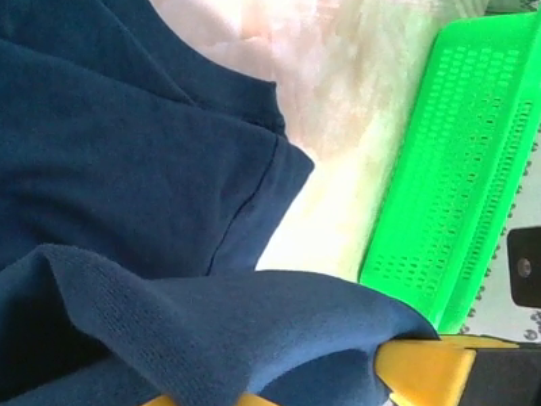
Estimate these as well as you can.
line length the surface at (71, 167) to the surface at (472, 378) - 0.184m
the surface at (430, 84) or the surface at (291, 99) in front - the surface at (291, 99)
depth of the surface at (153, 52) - 0.226m
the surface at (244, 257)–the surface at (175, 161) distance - 0.094m
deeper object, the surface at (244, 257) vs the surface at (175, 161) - the surface at (244, 257)
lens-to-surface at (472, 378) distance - 0.226m
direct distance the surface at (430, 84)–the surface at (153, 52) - 0.411m
